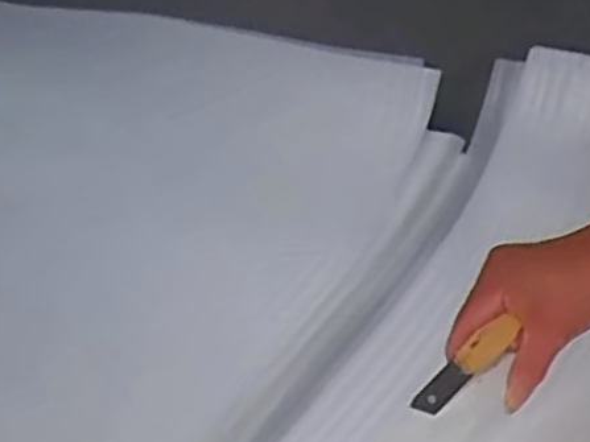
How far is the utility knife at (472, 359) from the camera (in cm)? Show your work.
Opposite edges: (418, 411), (516, 319)
True span across the line of sight ≈ 8.9 cm
Apparent span = √((516 - 418)² + (411 - 319)²) = 134 px
Focal length ≈ 870 px
Distance from the camera = focal length × true span / apparent span = 870 × 8.9 / 134 = 57.8 cm
